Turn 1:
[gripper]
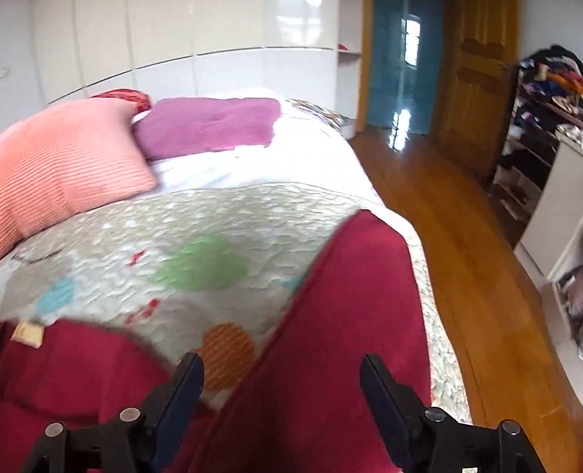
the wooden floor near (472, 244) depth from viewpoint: 120 cm.
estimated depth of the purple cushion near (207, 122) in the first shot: 55 cm.
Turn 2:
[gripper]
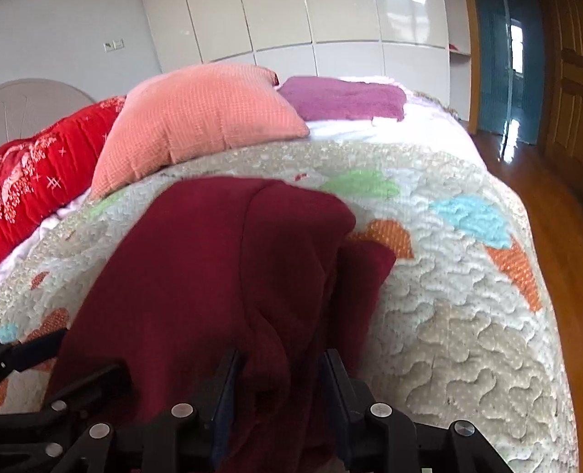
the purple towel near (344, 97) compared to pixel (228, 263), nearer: Pixel (228, 263).
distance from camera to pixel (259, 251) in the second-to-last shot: 26 cm.
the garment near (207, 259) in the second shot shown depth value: 16 cm.
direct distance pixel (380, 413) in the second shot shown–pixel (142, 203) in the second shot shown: 42 cm.
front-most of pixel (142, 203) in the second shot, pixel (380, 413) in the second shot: Pixel (380, 413) in the second shot.
